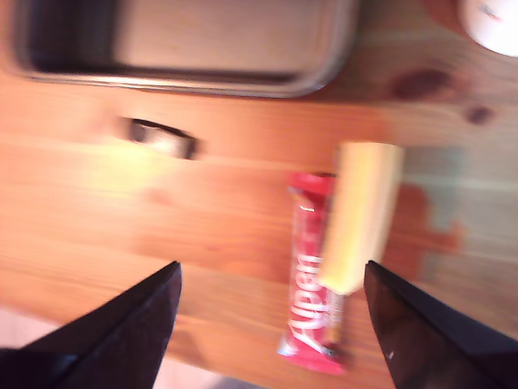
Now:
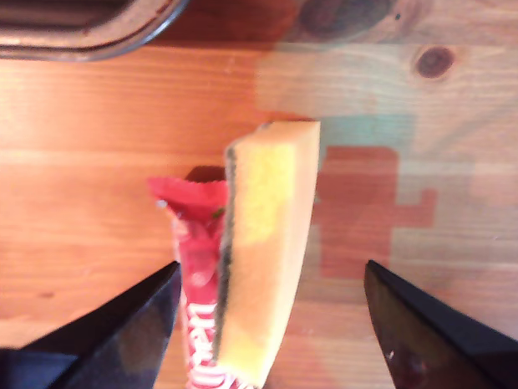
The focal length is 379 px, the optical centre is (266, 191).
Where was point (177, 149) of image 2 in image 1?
[309, 161]
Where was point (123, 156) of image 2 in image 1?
[276, 164]
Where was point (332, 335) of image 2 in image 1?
hidden
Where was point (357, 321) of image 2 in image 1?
hidden
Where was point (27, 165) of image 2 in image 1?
[222, 165]
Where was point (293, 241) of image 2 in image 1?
[374, 204]
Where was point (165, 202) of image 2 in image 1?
[296, 189]
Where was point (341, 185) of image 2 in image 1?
[413, 192]
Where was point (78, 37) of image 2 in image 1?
[281, 87]
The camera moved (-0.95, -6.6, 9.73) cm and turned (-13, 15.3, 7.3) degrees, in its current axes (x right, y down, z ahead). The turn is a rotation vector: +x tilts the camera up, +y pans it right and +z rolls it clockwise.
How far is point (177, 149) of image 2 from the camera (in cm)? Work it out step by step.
Same point in image 1: (309, 161)
Lens distortion: small
Corrected for the turn = (309, 161) rotated by (13, -15.3, -7.3) degrees = (196, 72)
Shift in y = 72 - 149 = -77 px
Pixels from centre = 72 - 191 = -119 px
Depth = (focal length * move down - pixels from centre * move ahead) / shift = (379 * (-6.6) - (-119) * 9.73) / (-77) = (-2501.4 - (-1157.87)) / (-77) = -1343.53 / (-77) = 17.4 cm
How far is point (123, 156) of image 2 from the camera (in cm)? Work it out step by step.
Same point in image 1: (276, 164)
Lens distortion: small
Corrected for the turn = (276, 164) rotated by (13, -15.3, -7.3) degrees = (161, 78)
Shift in y = 78 - 156 = -78 px
Pixels from centre = 78 - 191 = -113 px
Depth = (focal length * move down - pixels from centre * move ahead) / shift = (379 * (-6.6) - (-113) * 9.73) / (-78) = (-2501.4 - (-1099.49)) / (-78) = -1401.91 / (-78) = 18.0 cm
